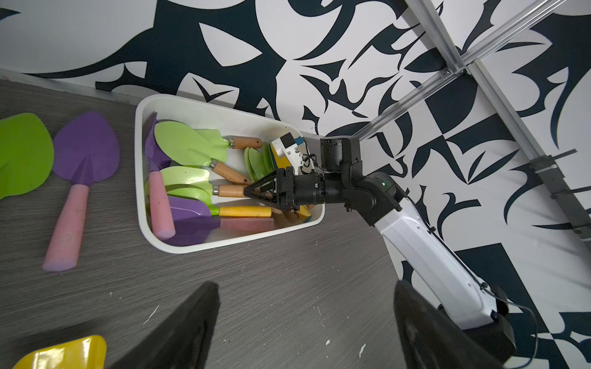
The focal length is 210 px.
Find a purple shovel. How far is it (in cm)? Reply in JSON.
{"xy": [85, 142], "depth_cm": 30.3}
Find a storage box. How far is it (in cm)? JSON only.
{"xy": [200, 114], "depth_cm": 40.4}
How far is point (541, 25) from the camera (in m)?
0.504
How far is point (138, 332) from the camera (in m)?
0.268
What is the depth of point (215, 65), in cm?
41.2
